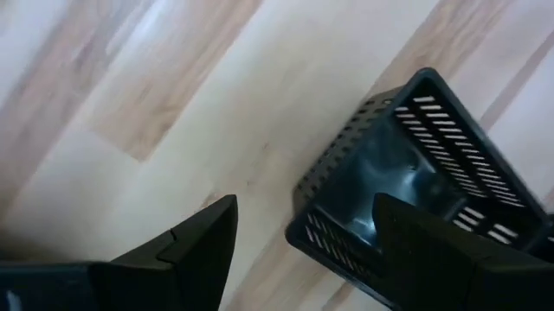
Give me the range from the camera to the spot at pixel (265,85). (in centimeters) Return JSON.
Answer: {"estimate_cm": 17.2}
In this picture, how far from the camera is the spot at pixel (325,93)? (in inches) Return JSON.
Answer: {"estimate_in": 7.2}
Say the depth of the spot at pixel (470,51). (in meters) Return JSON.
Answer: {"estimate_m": 0.198}
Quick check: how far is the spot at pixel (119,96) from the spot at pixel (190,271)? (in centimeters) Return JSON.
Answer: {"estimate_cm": 12.9}
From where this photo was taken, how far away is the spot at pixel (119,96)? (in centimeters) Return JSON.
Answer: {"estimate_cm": 15.5}
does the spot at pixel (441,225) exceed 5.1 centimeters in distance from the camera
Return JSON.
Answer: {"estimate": true}
